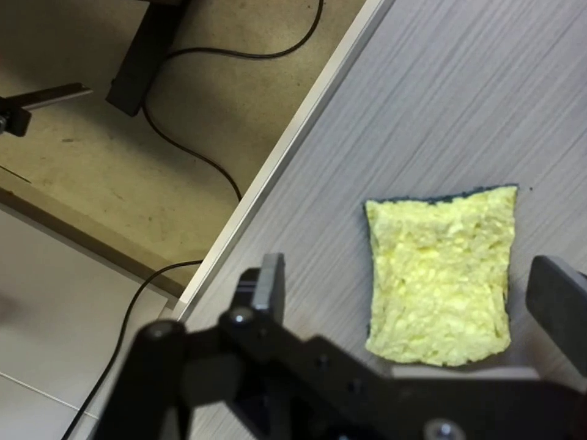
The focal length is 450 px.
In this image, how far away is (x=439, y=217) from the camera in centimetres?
15.0

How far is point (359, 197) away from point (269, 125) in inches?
40.00

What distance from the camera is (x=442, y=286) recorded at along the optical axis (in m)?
0.161

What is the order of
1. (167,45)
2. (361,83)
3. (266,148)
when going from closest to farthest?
(361,83) → (167,45) → (266,148)

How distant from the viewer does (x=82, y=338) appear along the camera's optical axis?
38.14 inches

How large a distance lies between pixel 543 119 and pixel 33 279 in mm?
1110

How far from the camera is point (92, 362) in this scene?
93.3cm

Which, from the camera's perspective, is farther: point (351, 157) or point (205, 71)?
point (205, 71)

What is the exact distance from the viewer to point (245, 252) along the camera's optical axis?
0.588ft

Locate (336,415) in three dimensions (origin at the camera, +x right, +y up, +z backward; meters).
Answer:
(0.008, -0.035, -0.080)

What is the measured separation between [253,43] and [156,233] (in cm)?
57.9

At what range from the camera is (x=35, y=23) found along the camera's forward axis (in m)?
1.072

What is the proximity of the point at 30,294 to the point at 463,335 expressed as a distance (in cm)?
104.0

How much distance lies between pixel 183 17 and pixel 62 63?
0.324m

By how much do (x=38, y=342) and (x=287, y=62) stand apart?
2.646 ft

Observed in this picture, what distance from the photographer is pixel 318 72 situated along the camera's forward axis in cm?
109.4

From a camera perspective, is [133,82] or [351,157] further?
[133,82]

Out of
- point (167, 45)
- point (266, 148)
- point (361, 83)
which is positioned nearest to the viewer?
point (361, 83)

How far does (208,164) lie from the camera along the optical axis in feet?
3.916

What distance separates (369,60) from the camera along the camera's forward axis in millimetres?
147

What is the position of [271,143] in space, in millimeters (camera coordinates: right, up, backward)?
(-55, 200, -1170)

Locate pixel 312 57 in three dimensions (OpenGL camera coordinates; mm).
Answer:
(47, 393, -1081)

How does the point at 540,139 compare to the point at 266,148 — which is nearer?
the point at 540,139
